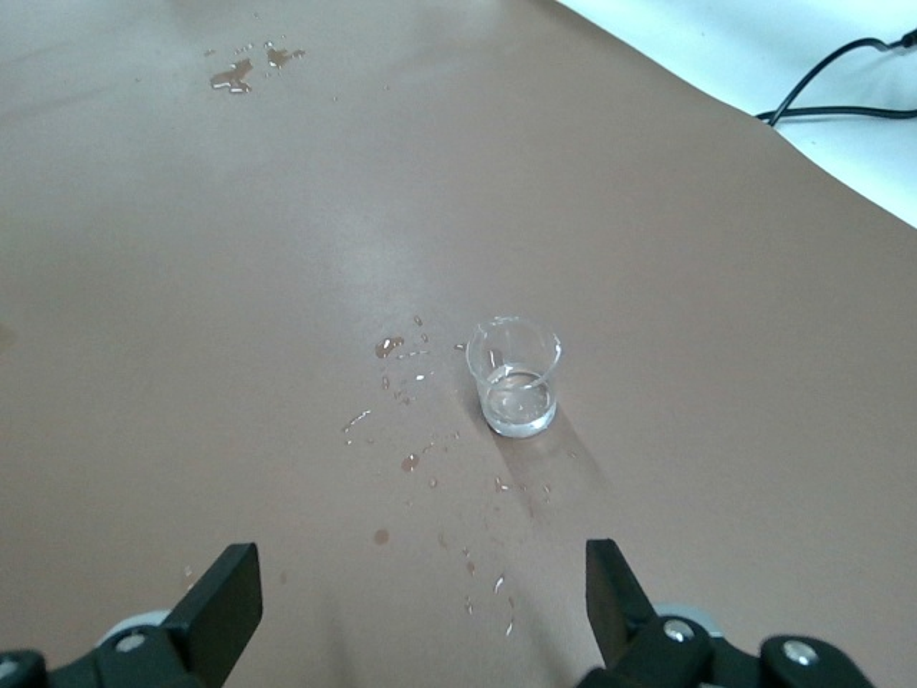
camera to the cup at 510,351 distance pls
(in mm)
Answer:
Around 365 millimetres.
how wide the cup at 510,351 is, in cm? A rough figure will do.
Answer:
Around 5 centimetres.
